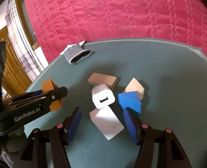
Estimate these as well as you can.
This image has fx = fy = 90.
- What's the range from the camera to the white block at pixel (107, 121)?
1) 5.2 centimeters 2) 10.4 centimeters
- 2)
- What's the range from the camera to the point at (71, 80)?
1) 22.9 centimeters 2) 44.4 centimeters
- 1)
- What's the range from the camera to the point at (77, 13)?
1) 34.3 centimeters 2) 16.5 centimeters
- 1)
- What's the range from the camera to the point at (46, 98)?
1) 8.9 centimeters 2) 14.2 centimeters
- 1)
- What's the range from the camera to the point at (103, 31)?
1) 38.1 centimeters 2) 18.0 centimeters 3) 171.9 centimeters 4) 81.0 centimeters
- 1)
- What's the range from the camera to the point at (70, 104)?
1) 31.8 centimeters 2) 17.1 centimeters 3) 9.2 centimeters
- 2)
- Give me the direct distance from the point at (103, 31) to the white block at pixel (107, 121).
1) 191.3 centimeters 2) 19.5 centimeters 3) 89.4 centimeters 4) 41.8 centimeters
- 4)
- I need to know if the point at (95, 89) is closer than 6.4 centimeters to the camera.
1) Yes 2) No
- 2)
